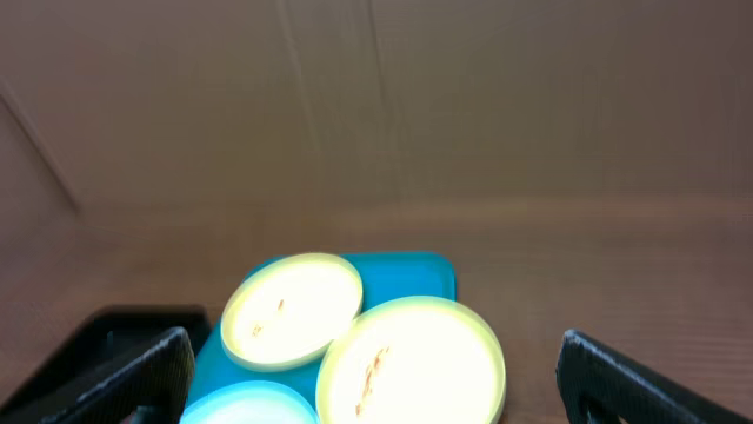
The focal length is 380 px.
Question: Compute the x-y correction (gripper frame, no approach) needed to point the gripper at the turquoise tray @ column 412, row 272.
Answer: right: 5.1 centimeters; down: 22.5 centimeters

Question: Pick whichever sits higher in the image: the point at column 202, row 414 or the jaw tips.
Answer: the jaw tips

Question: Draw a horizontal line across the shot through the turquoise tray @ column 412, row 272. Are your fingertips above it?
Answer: nope

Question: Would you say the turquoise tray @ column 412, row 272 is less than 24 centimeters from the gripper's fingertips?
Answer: nope

